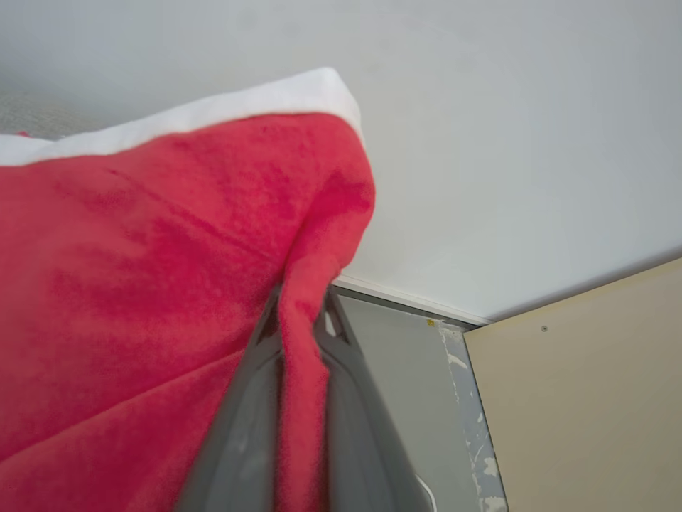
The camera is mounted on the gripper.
Question: Please tell me whether the spot at (142, 106) or the spot at (535, 183) is farther from the camera.
Answer: the spot at (535, 183)

Question: Report the depth value at the spot at (443, 221).
Answer: 526 millimetres

Question: Estimate the distance from the camera to the spot at (668, 217).
Answer: 564 millimetres

Question: How far back from the lens is the spot at (409, 35)?
Answer: 325 millimetres

